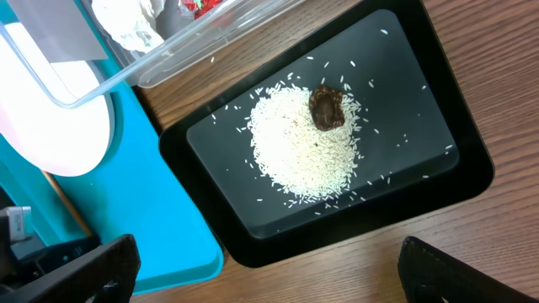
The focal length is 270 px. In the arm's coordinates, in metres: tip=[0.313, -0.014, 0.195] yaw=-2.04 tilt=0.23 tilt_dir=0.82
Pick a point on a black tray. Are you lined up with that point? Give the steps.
Black tray: pixel (266, 231)
Spot straight below the gripper: (311, 117)
Error right in the image: about -0.046 m
Error up in the image: about -0.150 m
Image right, in the arm's axes = (cos(yaw), sin(yaw)) = (cos(-2.04), sin(-2.04)) = (-0.452, -0.892)
Image up, in the arm's axes = (-sin(yaw), cos(yaw)) = (0.892, -0.452)
Move = error right * image right + error up * image up = -0.046 * (-0.452, -0.892) + (-0.150) * (0.892, -0.452) = (-0.113, 0.109) m
Target = tip + move = (0.313, -0.014) + (-0.113, 0.109) = (0.200, 0.095) m
Length of the move = sqrt((-0.113)^2 + 0.109^2) = 0.157 m
Lined up (within 0.02 m)? 0.157 >= 0.02, so no
